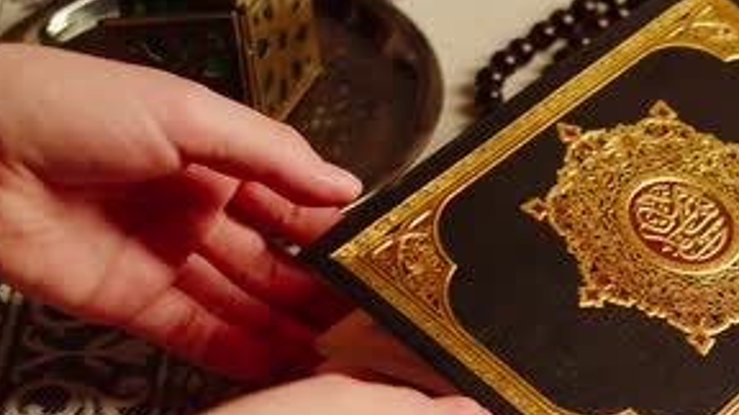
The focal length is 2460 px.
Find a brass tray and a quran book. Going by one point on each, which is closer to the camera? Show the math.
Brass tray: pixel (342, 98), depth ≈ 100.1 cm
Quran book: pixel (671, 272), depth ≈ 87.8 cm
Comparison: 87.8 < 100.1
Closer to the camera: quran book
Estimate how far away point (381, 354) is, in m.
0.863
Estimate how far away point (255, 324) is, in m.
0.902
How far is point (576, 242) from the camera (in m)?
0.880
